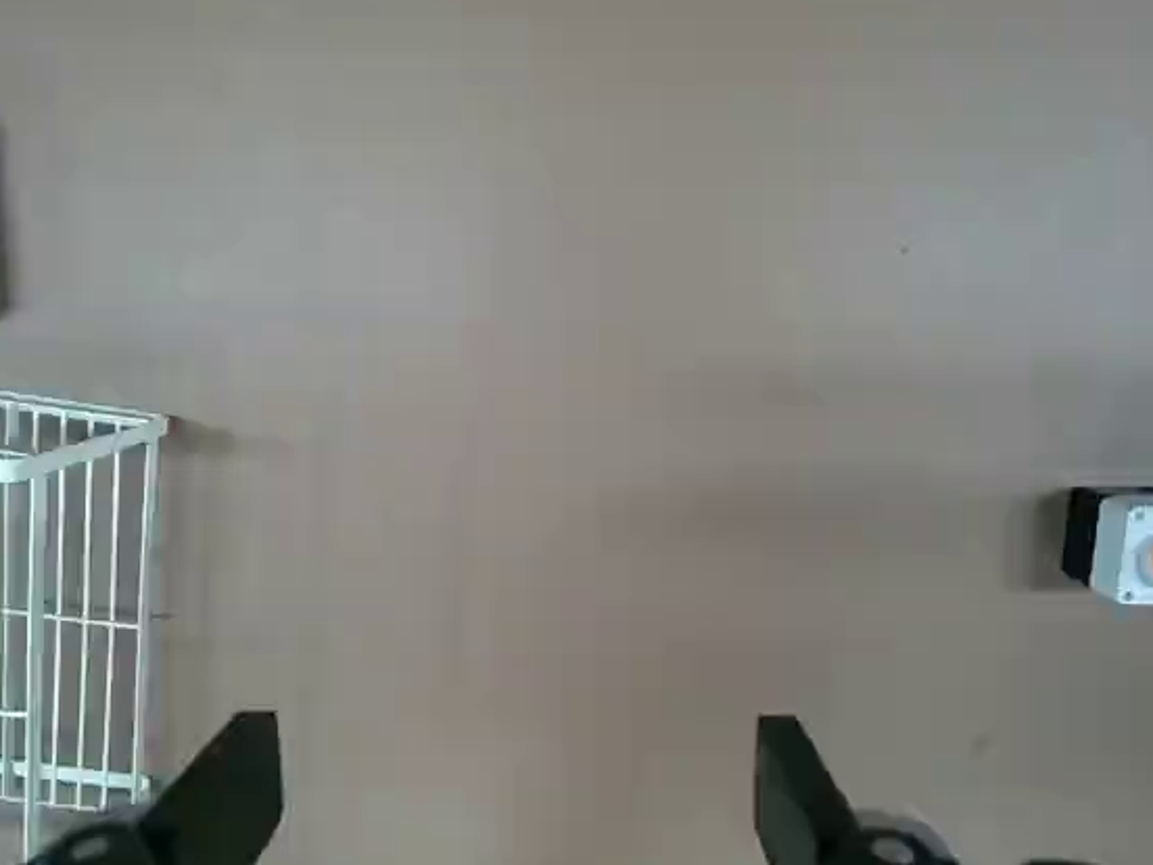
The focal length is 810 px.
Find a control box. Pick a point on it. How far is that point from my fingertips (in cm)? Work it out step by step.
Where the fingertips would meet: at (522, 728), depth ~ 15.6 cm
Control box: at (1143, 546), depth ~ 55.2 cm
Ahead = object depth - fingertip depth = 55.2 - 15.6 = 39.6 cm
Right of the fingertips ~ 40.6 cm
Down from the fingertips ~ 0.5 cm
Straight-line distance = sqrt(ahead**2 + right**2 + down**2) = sqrt(39.6**2 + 40.6**2 + 0.5**2) = 56.7 cm
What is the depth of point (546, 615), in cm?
62.6
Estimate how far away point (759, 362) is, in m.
0.591
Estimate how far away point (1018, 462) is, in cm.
60.9
